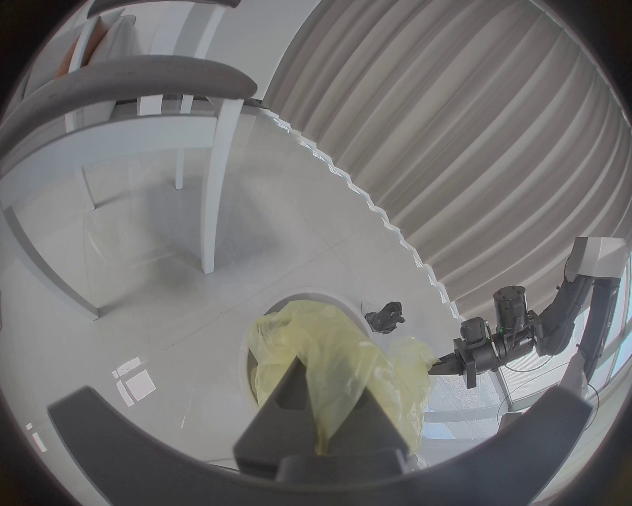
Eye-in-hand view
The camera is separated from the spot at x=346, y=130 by 119.1 centimetres.
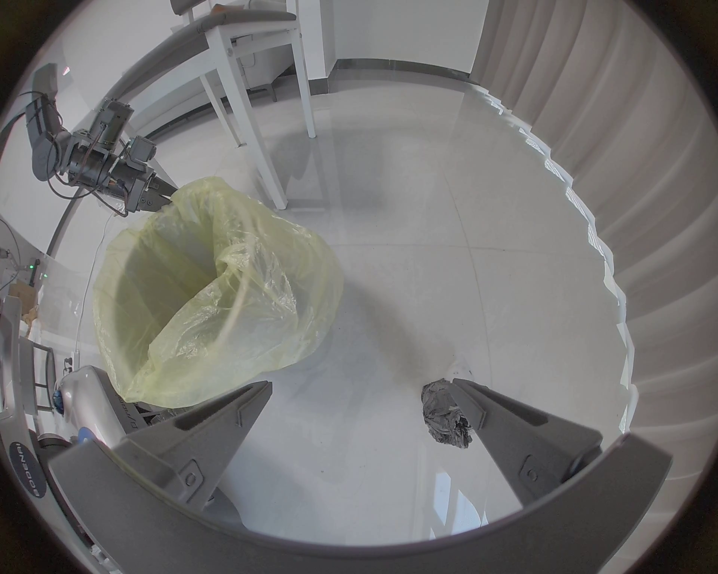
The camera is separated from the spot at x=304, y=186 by 50.2 centimetres.
